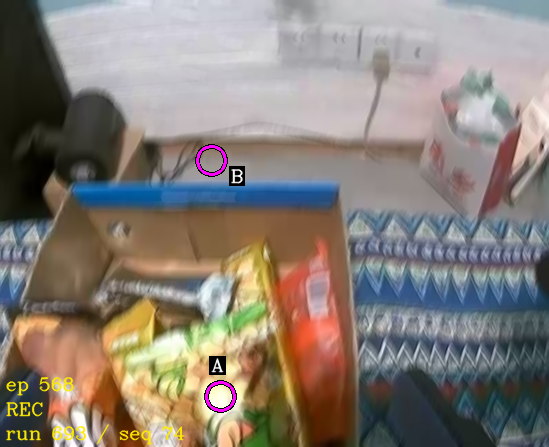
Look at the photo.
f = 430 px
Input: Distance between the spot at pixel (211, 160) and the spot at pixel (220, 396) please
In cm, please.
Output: 89.5
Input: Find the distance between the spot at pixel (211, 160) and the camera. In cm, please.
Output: 104.4
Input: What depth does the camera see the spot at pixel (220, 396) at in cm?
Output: 19.1
